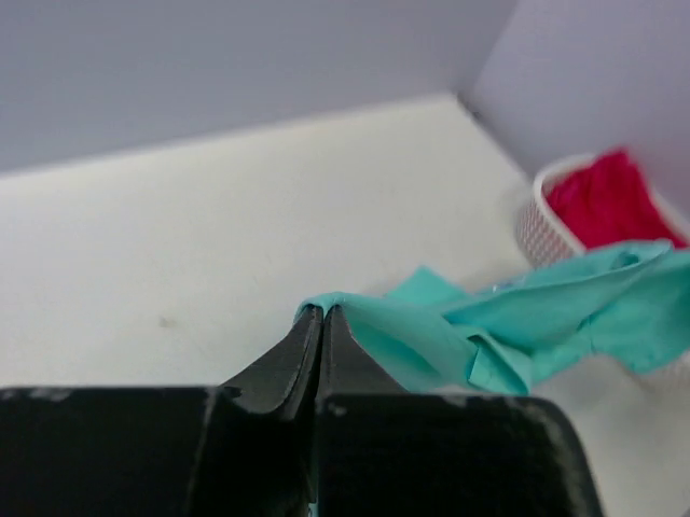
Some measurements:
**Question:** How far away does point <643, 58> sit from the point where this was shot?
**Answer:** 23 inches

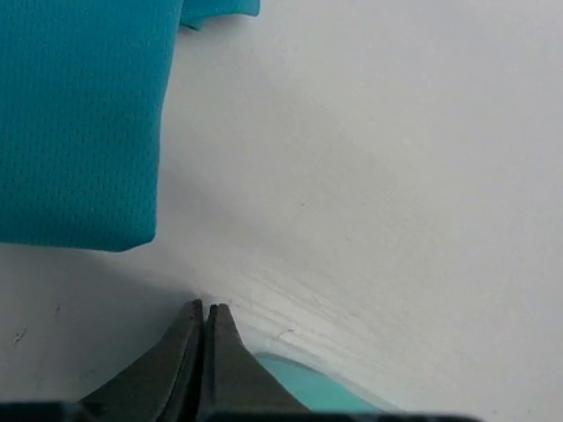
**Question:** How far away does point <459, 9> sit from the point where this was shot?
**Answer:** 8 inches

